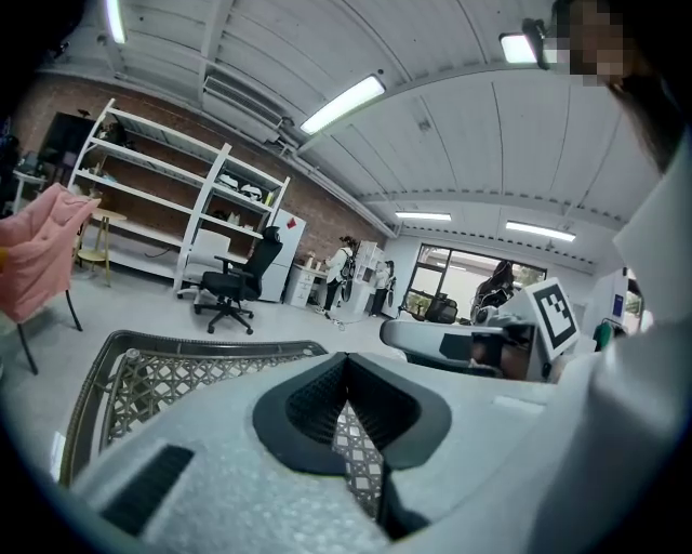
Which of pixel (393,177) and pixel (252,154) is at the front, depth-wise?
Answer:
pixel (252,154)
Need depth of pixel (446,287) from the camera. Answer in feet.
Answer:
approximately 13.7 feet
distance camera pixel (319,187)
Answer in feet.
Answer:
approximately 10.8 feet
